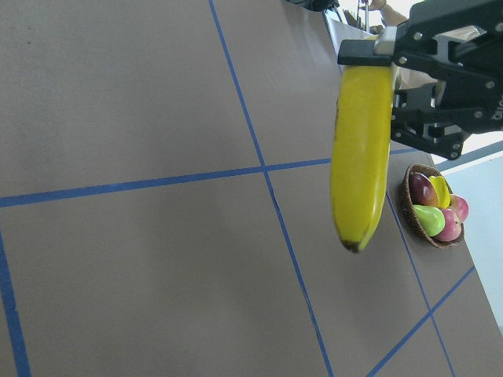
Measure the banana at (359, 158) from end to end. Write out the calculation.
Physical size ≈ 13.7 cm
Endpoints: (351, 250), (368, 66)
Apparent size = √((368 - 351)² + (250 - 66)²) = 185 px
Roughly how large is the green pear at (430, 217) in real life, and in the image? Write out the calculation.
Physical size ≈ 7.0 cm
Endpoints: (425, 206), (439, 232)
Apparent size = √((439 - 425)² + (232 - 206)²) = 30 px
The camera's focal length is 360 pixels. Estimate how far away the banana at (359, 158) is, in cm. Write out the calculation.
Distance from the camera = focal length · physical size / apparent size = 360 · 13.7 / 185 = 26.7 cm
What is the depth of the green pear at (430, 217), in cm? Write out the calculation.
Distance from the camera = focal length · physical size / apparent size = 360 · 7.0 / 30 = 84.0 cm
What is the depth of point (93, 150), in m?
0.43
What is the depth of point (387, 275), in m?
0.78
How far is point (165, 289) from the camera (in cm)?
43.9
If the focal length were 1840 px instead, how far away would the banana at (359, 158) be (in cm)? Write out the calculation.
Distance from the camera = focal length · physical size / apparent size = 1840 · 13.7 / 185 = 136.3 cm
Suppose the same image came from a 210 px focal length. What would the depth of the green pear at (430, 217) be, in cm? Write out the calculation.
Distance from the camera = focal length · physical size / apparent size = 210 · 7.0 / 30 = 49.0 cm
